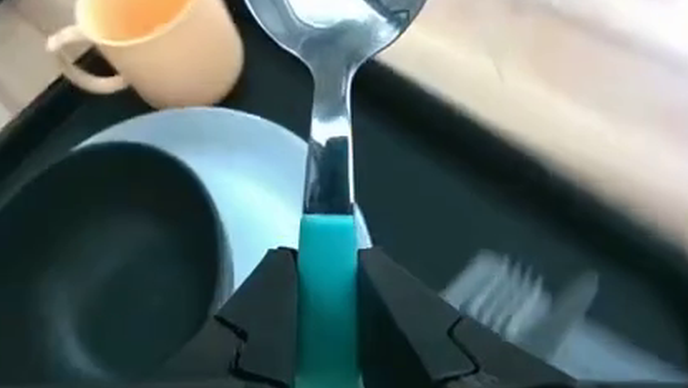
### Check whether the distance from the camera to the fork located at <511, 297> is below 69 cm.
Yes.

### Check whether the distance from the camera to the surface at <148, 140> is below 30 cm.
No.

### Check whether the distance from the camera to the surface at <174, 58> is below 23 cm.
No.

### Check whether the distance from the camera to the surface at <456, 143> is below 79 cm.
Yes.

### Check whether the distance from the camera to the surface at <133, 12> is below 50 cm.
Yes.

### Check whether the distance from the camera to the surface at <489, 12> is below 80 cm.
Yes.

